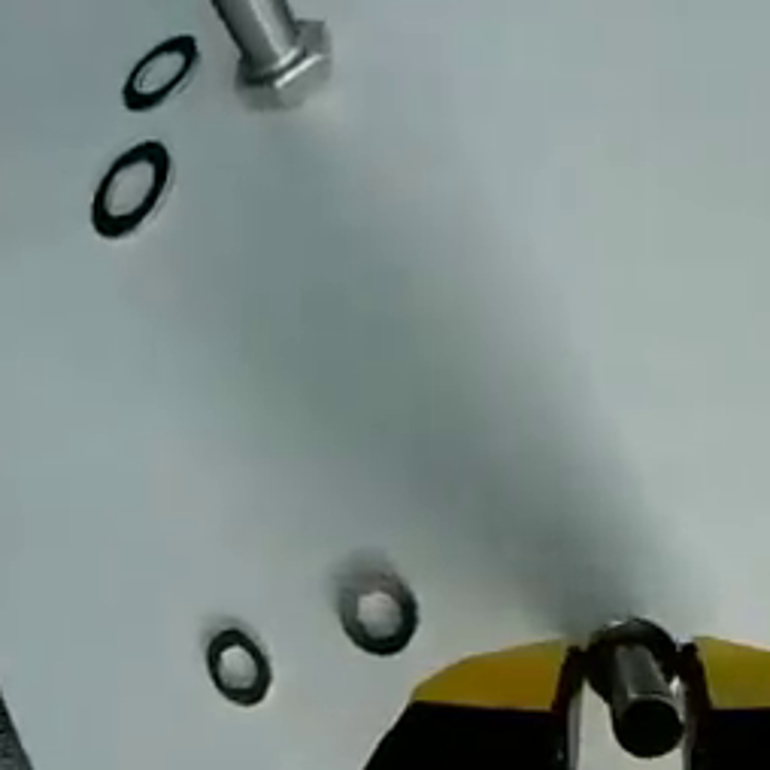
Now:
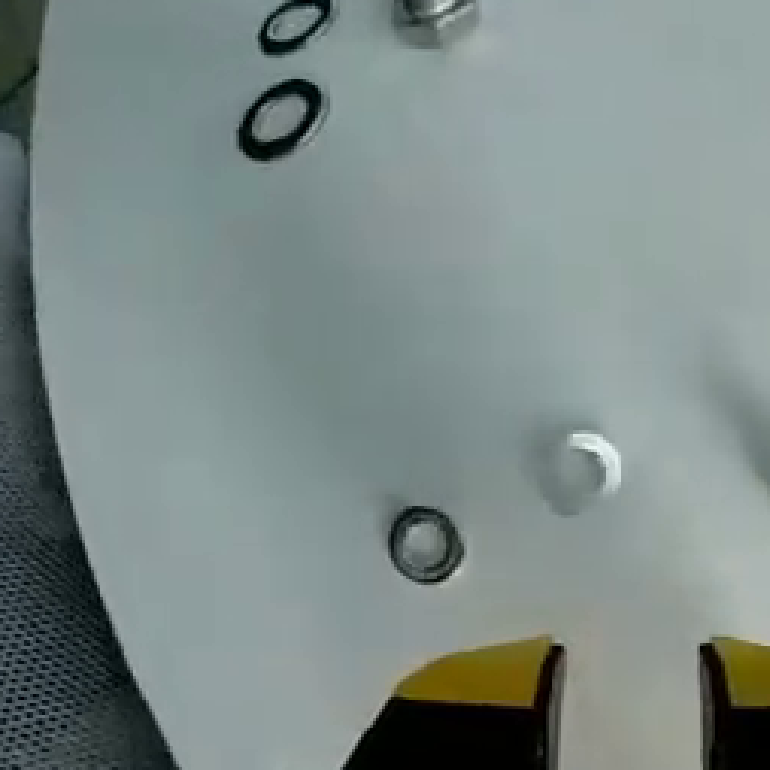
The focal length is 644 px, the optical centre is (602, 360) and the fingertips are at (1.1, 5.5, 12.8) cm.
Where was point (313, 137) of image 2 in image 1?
[158, 212]
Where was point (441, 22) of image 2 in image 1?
[282, 80]
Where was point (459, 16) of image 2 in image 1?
[303, 70]
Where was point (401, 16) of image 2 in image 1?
[243, 74]
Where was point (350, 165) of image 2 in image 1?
[198, 235]
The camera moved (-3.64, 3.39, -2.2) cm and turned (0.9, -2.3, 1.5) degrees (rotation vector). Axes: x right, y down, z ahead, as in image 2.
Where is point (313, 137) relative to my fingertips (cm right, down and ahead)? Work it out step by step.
Same point in image 1: (158, 212)
Lens distortion: too large to triangulate
Depth ≈ 18.7 cm
Right of the camera ≈ -9.5 cm
Down from the camera ≈ -7.3 cm
Offset = (right, down, depth) - fingertips = (-9.5, -7.3, 18.7) - (1.1, 5.5, 12.8) = (-10.6, -12.8, 5.9) cm
Between the fingers? no
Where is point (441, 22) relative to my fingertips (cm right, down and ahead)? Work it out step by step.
Same point in image 1: (282, 80)
Lens distortion: too large to triangulate
Depth ≈ 18.8 cm
Right of the camera ≈ -5.4 cm
Down from the camera ≈ -11.3 cm
Offset = (right, down, depth) - fingertips = (-5.4, -11.3, 18.8) - (1.1, 5.5, 12.8) = (-6.5, -16.8, 6.0) cm
Between the fingers? no
